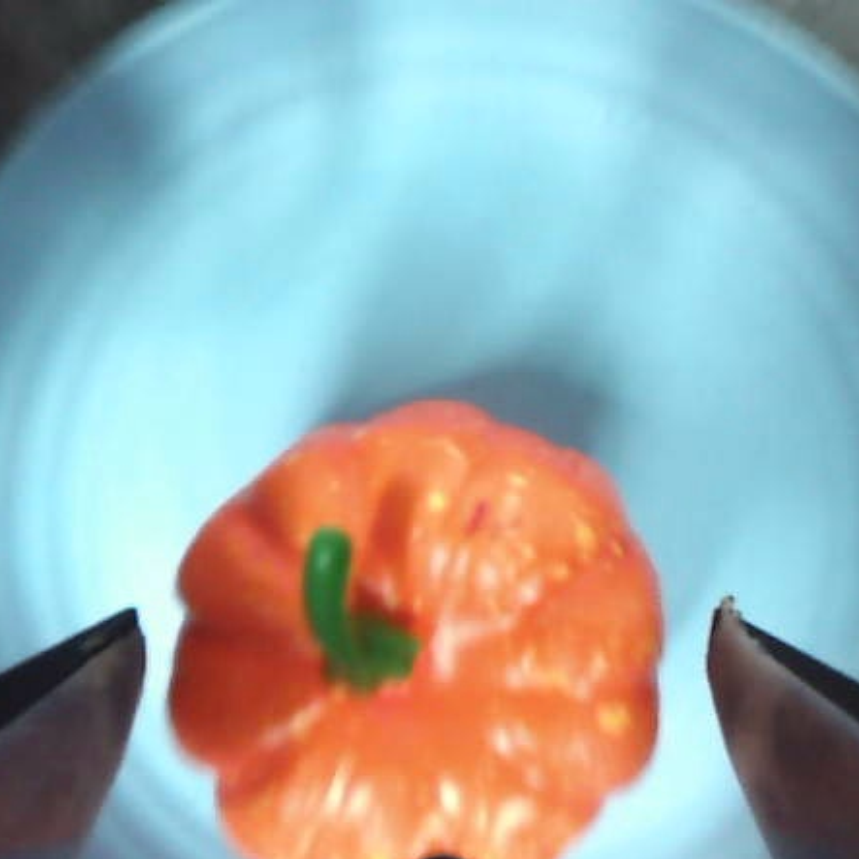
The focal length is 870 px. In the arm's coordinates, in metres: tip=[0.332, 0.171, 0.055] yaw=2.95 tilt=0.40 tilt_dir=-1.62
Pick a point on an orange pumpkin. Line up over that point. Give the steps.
Orange pumpkin: pixel (445, 693)
Where the gripper would land: (427, 631)
Error right in the picture ≈ 0.002 m
Error up in the picture ≈ -0.007 m
Picture right, in the arm's axes = (cos(yaw), sin(yaw)) = (cos(2.95), sin(2.95)) = (-0.982, 0.190)
Picture up, in the arm's axes = (-sin(yaw), cos(yaw)) = (-0.190, -0.982)
Move = error right × picture right + error up × picture up = 0.002 × (-0.982, 0.190) + (-0.007) × (-0.190, -0.982) = (-0.001, 0.007) m
Target = tip + move = (0.332, 0.171) + (-0.001, 0.007) = (0.331, 0.178) m
Distance to move = √((-0.001)² + 0.007²) = 0.007 m
Lined up before the move (within 0.02 m)? 0.007 < 0.02, so yes
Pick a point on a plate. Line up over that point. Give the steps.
Plate: pixel (627, 223)
Where the gripper would land: (427, 631)
Error right in the picture ≈ 0.035 m
Error up in the picture ≈ 0.073 m
Picture right, in the arm's axes = (cos(yaw), sin(yaw)) = (cos(2.95), sin(2.95)) = (-0.982, 0.190)
Picture up, in the arm's axes = (-sin(yaw), cos(yaw)) = (-0.190, -0.982)
Move = error right × picture right + error up × picture up = 0.035 × (-0.982, 0.190) + 0.073 × (-0.190, -0.982) = (-0.048, -0.065) m
Target = tip + move = (0.332, 0.171) + (-0.048, -0.065) = (0.284, 0.106) m
Distance to move = √((-0.048)² + (-0.065)²) = 0.081 m
Lined up before the move (within 0.02 m)? 0.081 ≥ 0.02, so no
